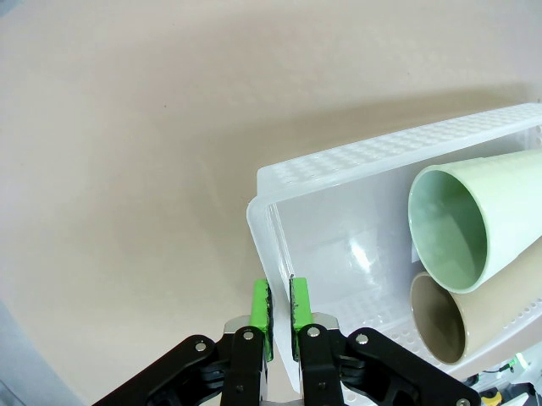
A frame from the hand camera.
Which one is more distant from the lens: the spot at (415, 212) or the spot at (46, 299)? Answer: spot at (46, 299)
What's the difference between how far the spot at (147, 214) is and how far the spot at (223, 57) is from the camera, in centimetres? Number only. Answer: 4.6
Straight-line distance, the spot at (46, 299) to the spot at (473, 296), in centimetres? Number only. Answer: 42.9
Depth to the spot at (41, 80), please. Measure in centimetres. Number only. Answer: 19.3
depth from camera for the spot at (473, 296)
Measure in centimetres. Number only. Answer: 18.2
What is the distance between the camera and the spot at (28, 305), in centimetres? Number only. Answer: 29.0
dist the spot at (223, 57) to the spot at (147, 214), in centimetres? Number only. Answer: 13.9
